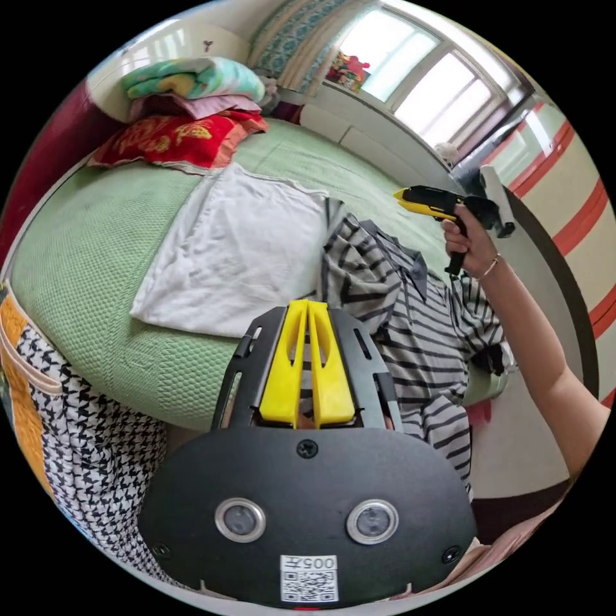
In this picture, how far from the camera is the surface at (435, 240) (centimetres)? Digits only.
89.4
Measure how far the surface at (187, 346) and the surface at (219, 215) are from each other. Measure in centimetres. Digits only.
23.0
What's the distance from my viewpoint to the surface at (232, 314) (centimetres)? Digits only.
23.7
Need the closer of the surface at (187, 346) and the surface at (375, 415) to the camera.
surface at (375, 415)
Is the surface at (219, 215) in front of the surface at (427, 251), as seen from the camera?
Yes
